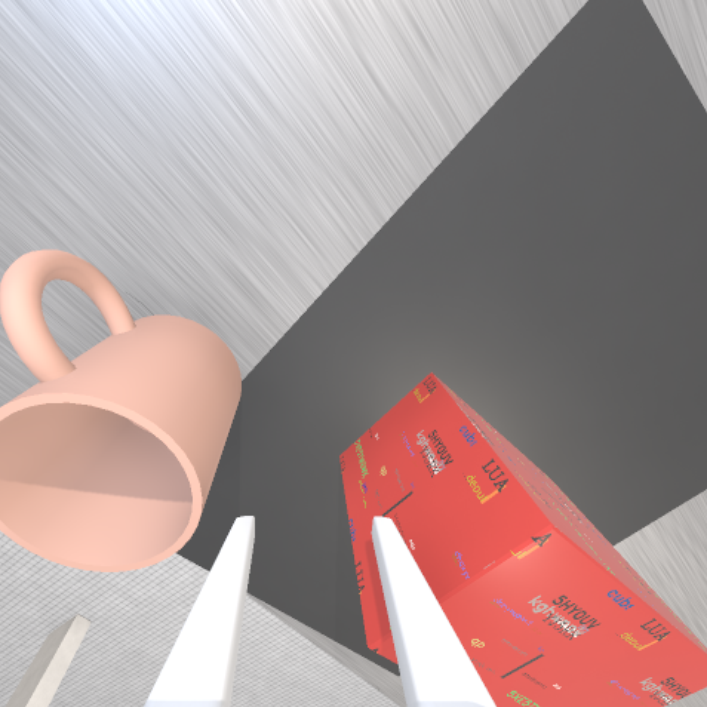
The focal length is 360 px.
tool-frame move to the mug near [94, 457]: 3.8 inches to the left / 0.0 inches up / 1.5 inches forward.
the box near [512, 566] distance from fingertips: 2.4 inches.
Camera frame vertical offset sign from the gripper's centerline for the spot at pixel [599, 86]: Up.
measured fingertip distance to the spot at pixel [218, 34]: 7.1 inches.
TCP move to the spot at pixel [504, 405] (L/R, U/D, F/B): 4.1 inches to the right / 0.2 inches up / 2.9 inches forward.
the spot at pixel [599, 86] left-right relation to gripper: Right.
